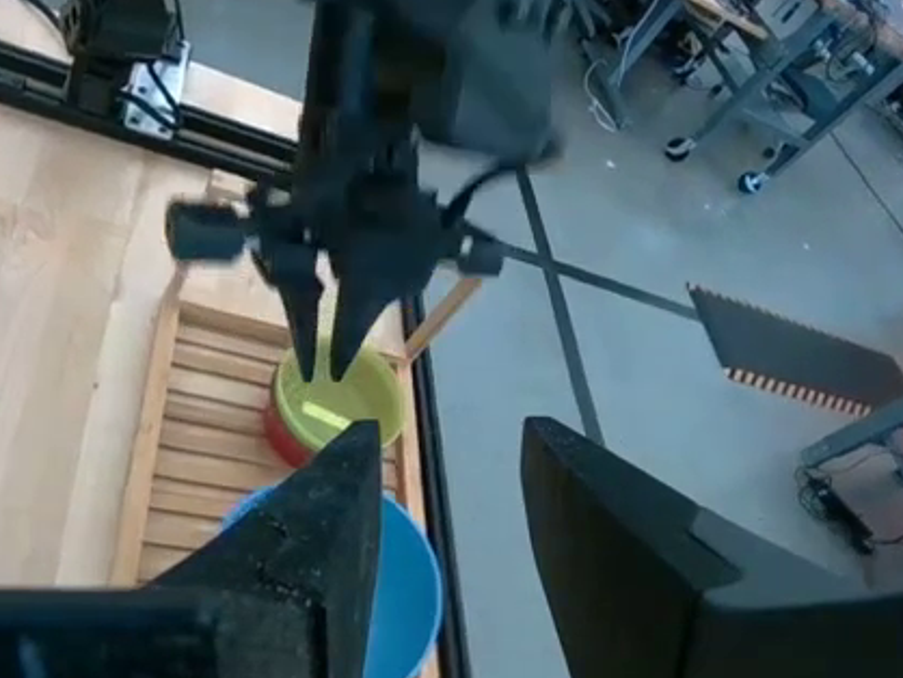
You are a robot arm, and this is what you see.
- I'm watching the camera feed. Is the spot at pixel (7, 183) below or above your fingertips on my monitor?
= above
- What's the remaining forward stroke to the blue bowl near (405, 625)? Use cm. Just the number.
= 24.9
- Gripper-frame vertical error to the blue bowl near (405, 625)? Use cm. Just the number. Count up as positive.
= -27.4
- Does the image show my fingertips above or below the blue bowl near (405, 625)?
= above
